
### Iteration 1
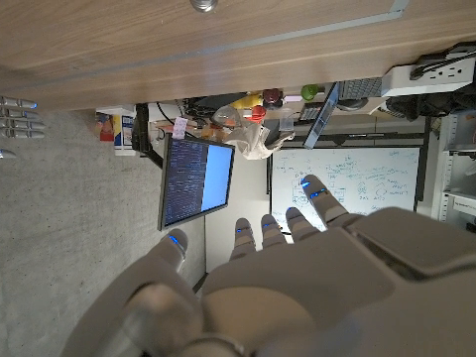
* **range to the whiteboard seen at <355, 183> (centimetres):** 199

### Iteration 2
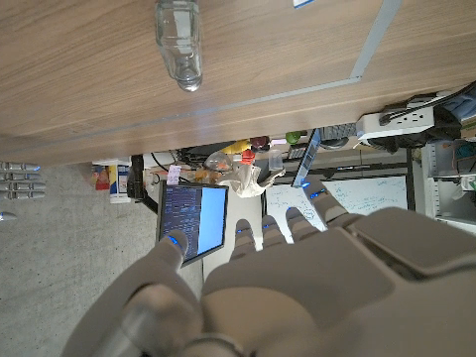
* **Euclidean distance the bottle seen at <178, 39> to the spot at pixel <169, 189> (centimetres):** 75
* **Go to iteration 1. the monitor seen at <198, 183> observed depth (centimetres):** 110
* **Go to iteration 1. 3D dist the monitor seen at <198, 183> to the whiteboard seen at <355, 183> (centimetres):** 152
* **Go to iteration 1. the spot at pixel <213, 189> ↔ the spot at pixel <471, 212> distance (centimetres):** 187
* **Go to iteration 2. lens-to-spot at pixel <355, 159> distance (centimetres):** 225
